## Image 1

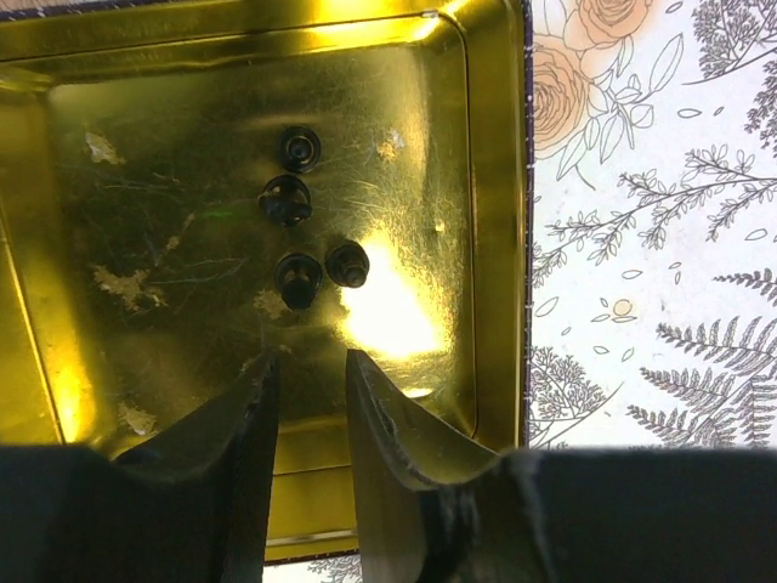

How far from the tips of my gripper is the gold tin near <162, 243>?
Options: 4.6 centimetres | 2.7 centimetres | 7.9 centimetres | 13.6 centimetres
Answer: 7.9 centimetres
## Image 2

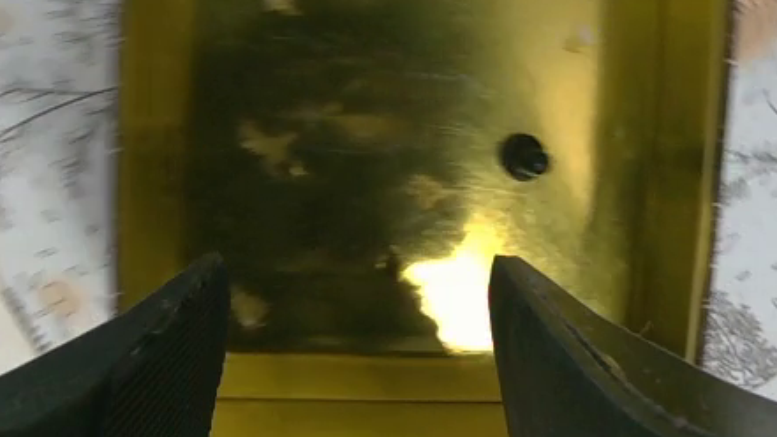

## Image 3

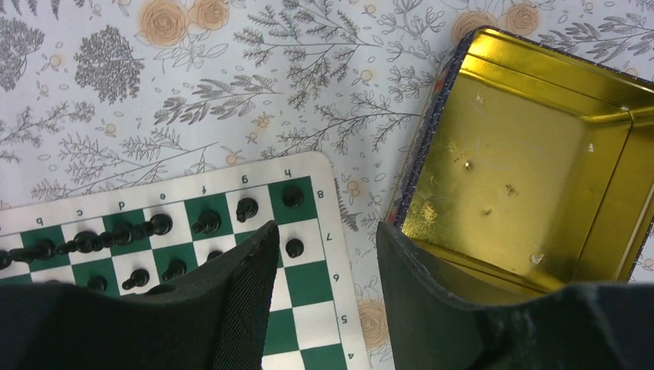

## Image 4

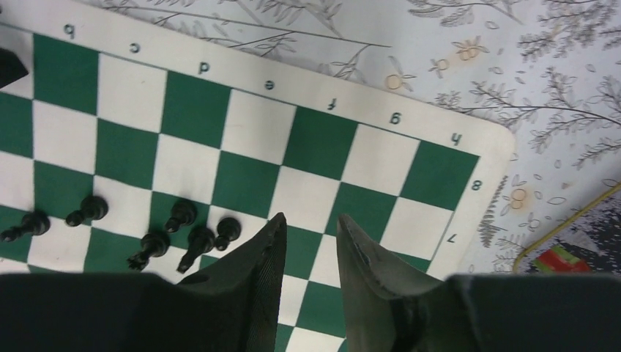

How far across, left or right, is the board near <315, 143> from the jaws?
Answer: 0.2 centimetres to the right.
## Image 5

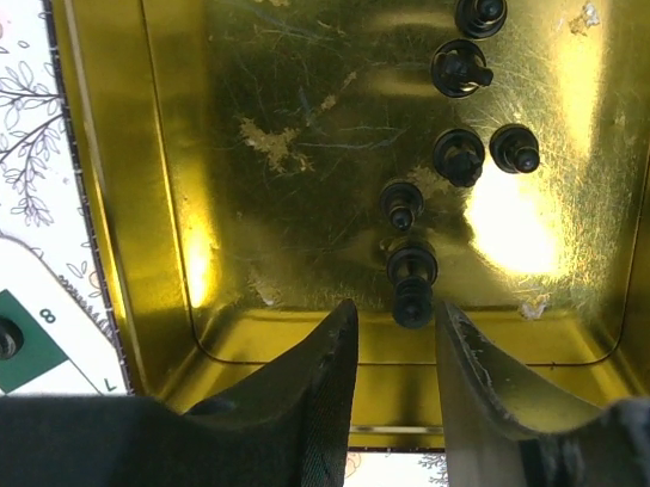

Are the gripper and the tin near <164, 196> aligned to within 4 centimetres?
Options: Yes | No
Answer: No
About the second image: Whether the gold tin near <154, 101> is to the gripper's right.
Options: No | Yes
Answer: No
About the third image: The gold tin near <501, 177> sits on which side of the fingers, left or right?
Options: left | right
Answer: right
